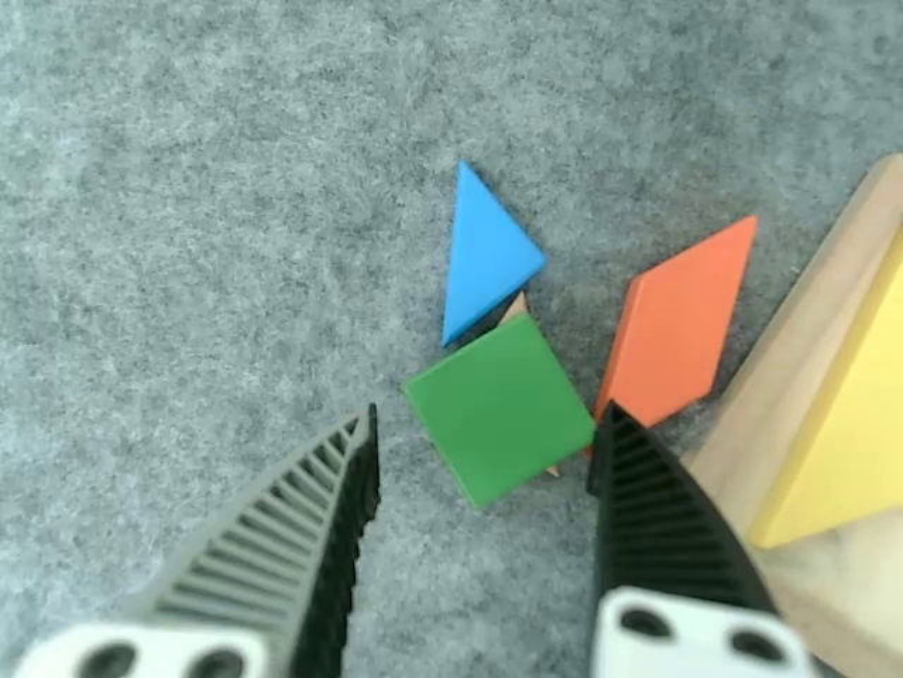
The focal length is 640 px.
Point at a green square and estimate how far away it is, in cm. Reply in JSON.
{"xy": [502, 413], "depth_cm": 13.9}
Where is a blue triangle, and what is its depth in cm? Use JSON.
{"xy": [494, 254], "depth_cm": 14.6}
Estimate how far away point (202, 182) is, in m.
0.151
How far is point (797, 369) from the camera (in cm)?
15.5
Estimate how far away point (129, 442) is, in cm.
15.1
